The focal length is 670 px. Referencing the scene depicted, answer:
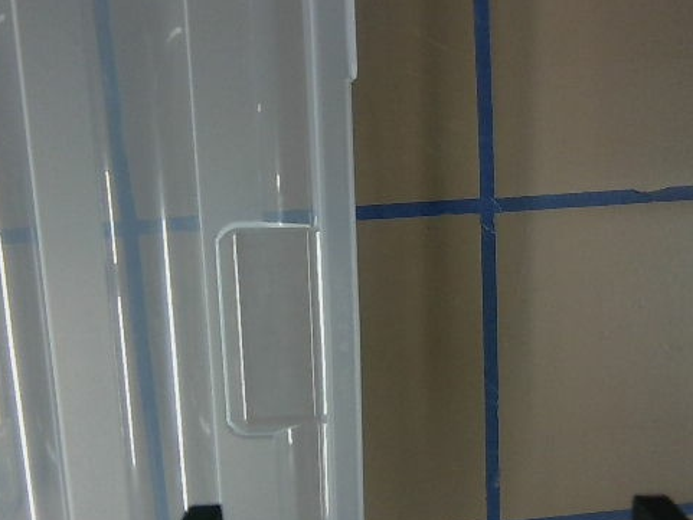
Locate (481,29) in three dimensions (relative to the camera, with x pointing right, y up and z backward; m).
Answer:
(0.088, 0.149, -0.433)

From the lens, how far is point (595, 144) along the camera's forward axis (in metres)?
0.448

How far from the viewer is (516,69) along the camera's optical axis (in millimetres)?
438

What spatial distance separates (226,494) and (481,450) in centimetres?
18.5

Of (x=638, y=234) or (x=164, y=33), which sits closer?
(x=164, y=33)

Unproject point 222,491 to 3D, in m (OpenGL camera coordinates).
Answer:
(-0.088, -0.164, -0.476)

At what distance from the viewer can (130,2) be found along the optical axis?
42.1cm

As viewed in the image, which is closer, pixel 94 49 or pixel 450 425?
pixel 94 49

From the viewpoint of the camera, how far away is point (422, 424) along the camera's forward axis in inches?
18.69

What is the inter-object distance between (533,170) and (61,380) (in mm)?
348

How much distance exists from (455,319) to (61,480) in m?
0.295

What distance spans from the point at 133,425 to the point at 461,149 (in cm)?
29.2

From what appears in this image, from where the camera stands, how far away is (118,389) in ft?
1.511

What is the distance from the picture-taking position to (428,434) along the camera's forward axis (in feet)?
1.562

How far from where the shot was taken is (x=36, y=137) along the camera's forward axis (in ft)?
1.410

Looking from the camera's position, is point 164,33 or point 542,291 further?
point 542,291

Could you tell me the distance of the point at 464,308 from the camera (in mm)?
463

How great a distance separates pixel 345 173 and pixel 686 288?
0.312 m

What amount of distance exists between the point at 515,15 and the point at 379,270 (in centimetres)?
18.8

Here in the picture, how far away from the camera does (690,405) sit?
48.2cm

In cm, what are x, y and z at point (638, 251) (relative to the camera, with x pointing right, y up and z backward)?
(20.5, 0.6, -46.1)
